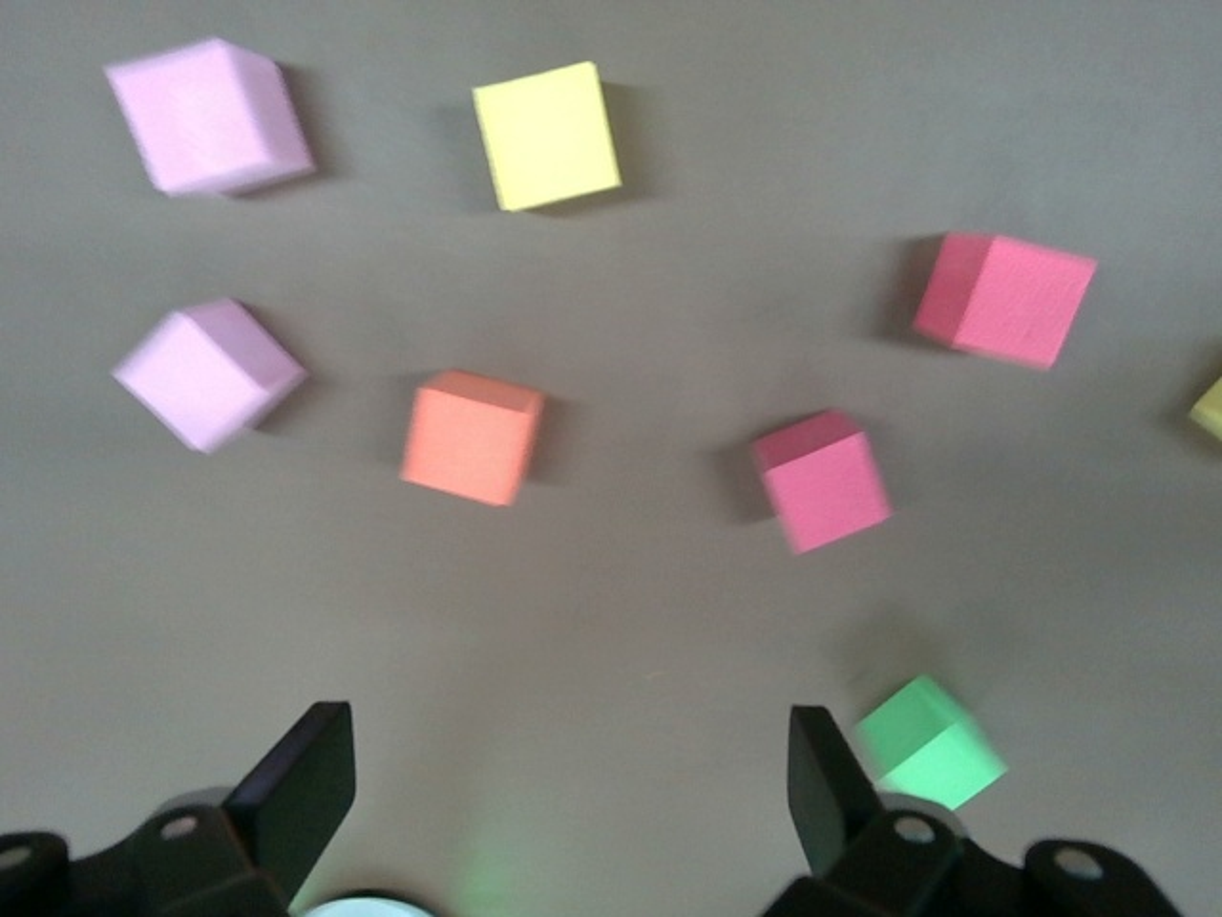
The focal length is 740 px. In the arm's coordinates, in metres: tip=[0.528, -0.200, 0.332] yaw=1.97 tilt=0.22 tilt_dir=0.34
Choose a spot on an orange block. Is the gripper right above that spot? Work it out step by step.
Orange block: at (472, 421)
Going straight down, the gripper lands at: (606, 405)
Offset right in the picture ≈ -0.077 m
Offset up in the picture ≈ 0.005 m (measured parallel to the ground, though from here the point appears below the landing spot)
Picture right, in the arm's axes = (cos(yaw), sin(yaw)) = (cos(1.97), sin(1.97)) = (-0.389, 0.921)
Picture up, in the arm's axes = (-sin(yaw), cos(yaw)) = (-0.921, -0.389)
Move = offset right * picture right + offset up * picture up = -0.077 * (-0.389, 0.921) + 0.005 * (-0.921, -0.389) = (0.025, -0.073) m
New position = tip + move = (0.528, -0.200) + (0.025, -0.073) = (0.553, -0.273) m
Length of the move = sqrt(0.025^2 + (-0.073)^2) = 0.077 m
Lined up (within 0.02 m)? 0.077 >= 0.02, so no
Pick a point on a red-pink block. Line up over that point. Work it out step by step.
Red-pink block: at (816, 463)
Going straight down, the gripper lands at: (606, 405)
Offset right in the picture ≈ 0.126 m
Offset up in the picture ≈ -0.025 m
Picture right, in the arm's axes = (cos(yaw), sin(yaw)) = (cos(1.97), sin(1.97)) = (-0.389, 0.921)
Picture up, in the arm's axes = (-sin(yaw), cos(yaw)) = (-0.921, -0.389)
Move = offset right * picture right + offset up * picture up = 0.126 * (-0.389, 0.921) + (-0.025) * (-0.921, -0.389) = (-0.026, 0.126) m
New position = tip + move = (0.528, -0.200) + (-0.026, 0.126) = (0.502, -0.074) m
Length of the move = sqrt((-0.026)^2 + 0.126^2) = 0.129 m
Lined up to begin with (within 0.02 m)? 0.129 >= 0.02, so no
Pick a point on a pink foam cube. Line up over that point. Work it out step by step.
Pink foam cube: at (205, 106)
Going straight down, the gripper lands at: (606, 405)
Offset right in the picture ≈ -0.204 m
Offset up in the picture ≈ 0.176 m
Picture right, in the arm's axes = (cos(yaw), sin(yaw)) = (cos(1.97), sin(1.97)) = (-0.389, 0.921)
Picture up, in the arm's axes = (-sin(yaw), cos(yaw)) = (-0.921, -0.389)
Move = offset right * picture right + offset up * picture up = -0.204 * (-0.389, 0.921) + 0.176 * (-0.921, -0.389) = (-0.083, -0.256) m
New position = tip + move = (0.528, -0.200) + (-0.083, -0.256) = (0.445, -0.456) m
Length of the move = sqrt((-0.083)^2 + (-0.256)^2) = 0.269 m
Lined up to begin with (within 0.02 m)? 0.269 >= 0.02, so no
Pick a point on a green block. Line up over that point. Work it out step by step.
Green block: at (923, 740)
Going straight down, the gripper lands at: (606, 405)
Offset right in the picture ≈ 0.217 m
Offset up in the picture ≈ -0.231 m
Picture right, in the arm's axes = (cos(yaw), sin(yaw)) = (cos(1.97), sin(1.97)) = (-0.389, 0.921)
Picture up, in the arm's axes = (-sin(yaw), cos(yaw)) = (-0.921, -0.389)
Move = offset right * picture right + offset up * picture up = 0.217 * (-0.389, 0.921) + (-0.231) * (-0.921, -0.389) = (0.128, 0.290) m
New position = tip + move = (0.528, -0.200) + (0.128, 0.290) = (0.656, 0.090) m
Length of the move = sqrt(0.128^2 + 0.290^2) = 0.317 m
Lined up to begin with (within 0.02 m)? 0.317 >= 0.02, so no
